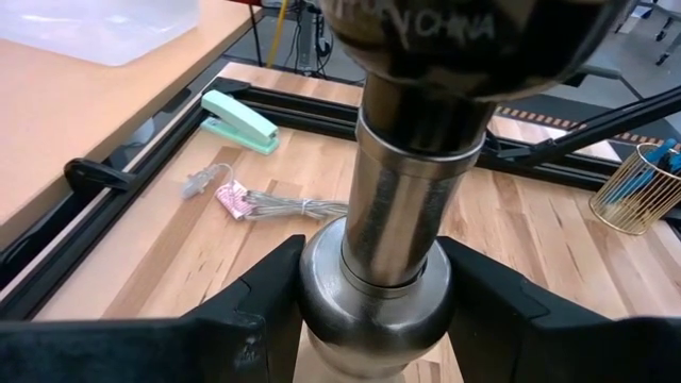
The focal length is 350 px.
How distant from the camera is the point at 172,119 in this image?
419mm

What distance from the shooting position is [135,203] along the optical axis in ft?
1.127

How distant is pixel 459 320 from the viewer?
3.44 inches

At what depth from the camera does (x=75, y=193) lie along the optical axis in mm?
333

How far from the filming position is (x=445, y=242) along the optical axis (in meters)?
0.100

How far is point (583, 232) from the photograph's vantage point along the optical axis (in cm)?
42.6

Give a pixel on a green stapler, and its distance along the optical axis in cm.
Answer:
(239,119), 42.5 cm

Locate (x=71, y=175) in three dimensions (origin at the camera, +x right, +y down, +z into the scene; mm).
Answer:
(-256, -19, 322)

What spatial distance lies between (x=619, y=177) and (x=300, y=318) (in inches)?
19.66

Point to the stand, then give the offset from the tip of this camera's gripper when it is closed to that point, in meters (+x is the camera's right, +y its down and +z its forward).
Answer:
(375, 303), offset (-0.003, 0.006, -0.030)

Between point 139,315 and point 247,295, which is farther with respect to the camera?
point 139,315

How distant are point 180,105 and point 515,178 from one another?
472 mm

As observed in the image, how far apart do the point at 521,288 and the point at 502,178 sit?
44.6 centimetres

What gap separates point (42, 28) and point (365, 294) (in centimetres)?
62.2

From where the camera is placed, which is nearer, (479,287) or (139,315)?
(479,287)

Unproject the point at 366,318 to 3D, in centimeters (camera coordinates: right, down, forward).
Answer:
(0.5, 2.8, 7.8)

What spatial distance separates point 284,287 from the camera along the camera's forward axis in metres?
0.072

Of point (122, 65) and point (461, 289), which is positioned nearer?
point (461, 289)

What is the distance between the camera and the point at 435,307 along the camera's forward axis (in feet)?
0.268
